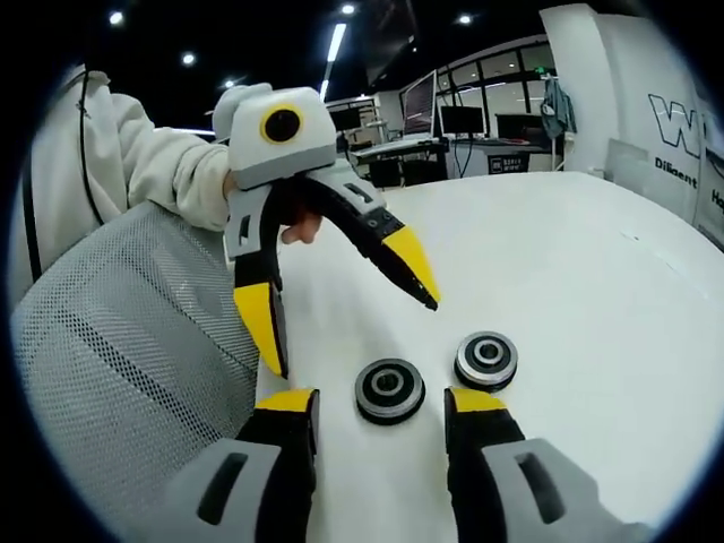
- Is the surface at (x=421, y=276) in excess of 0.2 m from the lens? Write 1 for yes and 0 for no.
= 0
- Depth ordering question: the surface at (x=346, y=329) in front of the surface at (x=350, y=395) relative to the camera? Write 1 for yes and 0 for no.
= 0
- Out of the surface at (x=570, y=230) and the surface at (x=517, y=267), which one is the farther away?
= surface at (x=570, y=230)
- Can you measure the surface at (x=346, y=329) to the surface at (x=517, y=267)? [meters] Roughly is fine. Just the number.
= 0.19
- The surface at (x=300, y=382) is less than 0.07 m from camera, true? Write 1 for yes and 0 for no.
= 0
